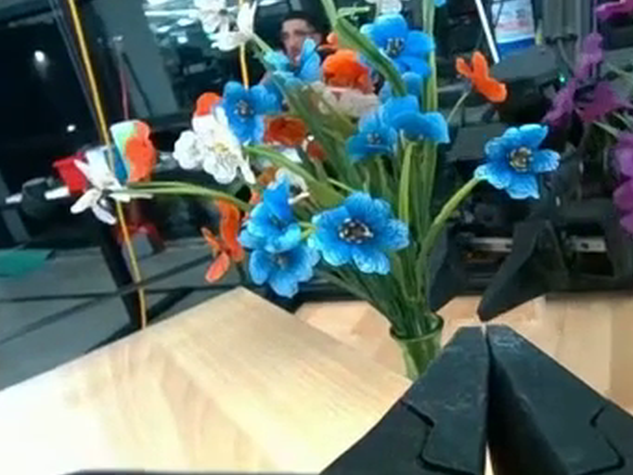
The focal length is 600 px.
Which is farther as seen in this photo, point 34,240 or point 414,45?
point 34,240

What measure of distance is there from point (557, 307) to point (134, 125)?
7.131 feet

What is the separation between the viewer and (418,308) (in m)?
0.370

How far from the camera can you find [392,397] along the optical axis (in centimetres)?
29.0

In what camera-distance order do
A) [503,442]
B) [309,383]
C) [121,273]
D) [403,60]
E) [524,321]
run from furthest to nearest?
[121,273]
[524,321]
[309,383]
[403,60]
[503,442]

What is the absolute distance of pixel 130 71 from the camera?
155.63 inches

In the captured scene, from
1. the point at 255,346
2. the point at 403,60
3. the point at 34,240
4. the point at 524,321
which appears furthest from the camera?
the point at 34,240

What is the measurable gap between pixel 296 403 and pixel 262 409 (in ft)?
0.058

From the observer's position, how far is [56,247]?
15.076ft

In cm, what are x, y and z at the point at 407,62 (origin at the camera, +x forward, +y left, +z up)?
(28.5, -4.4, 8.3)

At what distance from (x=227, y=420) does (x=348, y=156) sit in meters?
0.148

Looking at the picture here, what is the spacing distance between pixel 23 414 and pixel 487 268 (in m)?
0.328

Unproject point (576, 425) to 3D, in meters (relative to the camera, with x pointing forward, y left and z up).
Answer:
(0.064, -0.029, -0.021)

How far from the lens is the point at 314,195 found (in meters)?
0.315

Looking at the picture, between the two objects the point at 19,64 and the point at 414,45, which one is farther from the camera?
the point at 19,64

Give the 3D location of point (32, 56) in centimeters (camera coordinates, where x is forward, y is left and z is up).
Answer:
(395.0, 167.2, 108.3)

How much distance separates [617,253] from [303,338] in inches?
8.72

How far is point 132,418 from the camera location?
33.7 centimetres

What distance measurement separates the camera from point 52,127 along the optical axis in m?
4.079

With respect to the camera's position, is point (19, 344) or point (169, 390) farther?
point (19, 344)

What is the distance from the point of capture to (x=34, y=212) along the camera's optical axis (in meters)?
2.615

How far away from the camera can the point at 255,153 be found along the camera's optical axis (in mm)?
318

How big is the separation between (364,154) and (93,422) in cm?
20.5
